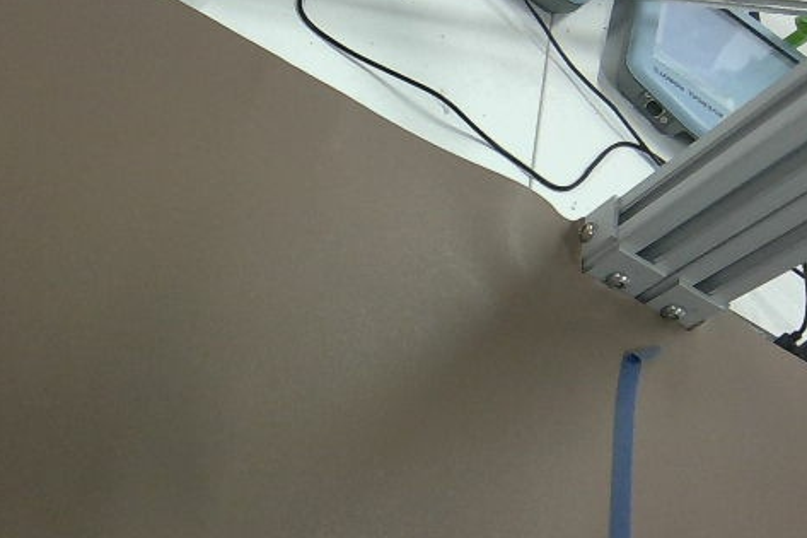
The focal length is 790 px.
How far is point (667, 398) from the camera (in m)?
0.349
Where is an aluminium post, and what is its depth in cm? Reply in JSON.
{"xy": [703, 241], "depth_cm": 33.0}
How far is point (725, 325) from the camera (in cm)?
39.0
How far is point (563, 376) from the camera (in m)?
0.329
